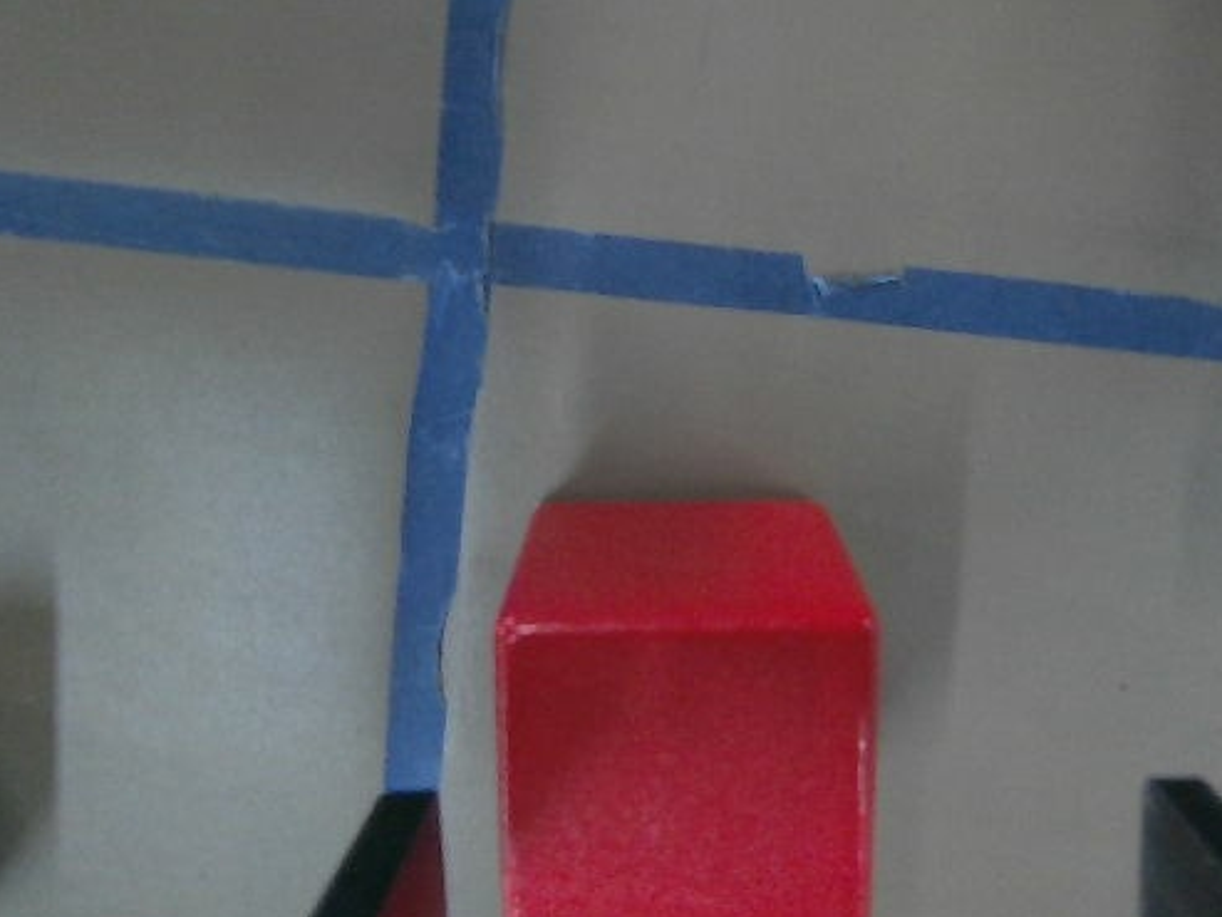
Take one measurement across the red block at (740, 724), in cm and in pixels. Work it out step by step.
Actual span ~ 4.8 cm
Opposite edges: (502, 728), (874, 723)
Span in the image = sqrt((874 - 502)**2 + (728 - 723)**2) = 372 px
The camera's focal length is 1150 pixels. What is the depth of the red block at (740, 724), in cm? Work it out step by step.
Distance = focal length * actual span / span in the image = 1150 * 4.8 / 372 = 14.8 cm
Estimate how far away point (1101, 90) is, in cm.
18.3
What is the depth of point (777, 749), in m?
0.15
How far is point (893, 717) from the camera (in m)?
0.20
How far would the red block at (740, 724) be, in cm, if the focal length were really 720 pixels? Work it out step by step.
Distance = focal length * actual span / span in the image = 720 * 4.8 / 372 = 9.3 cm
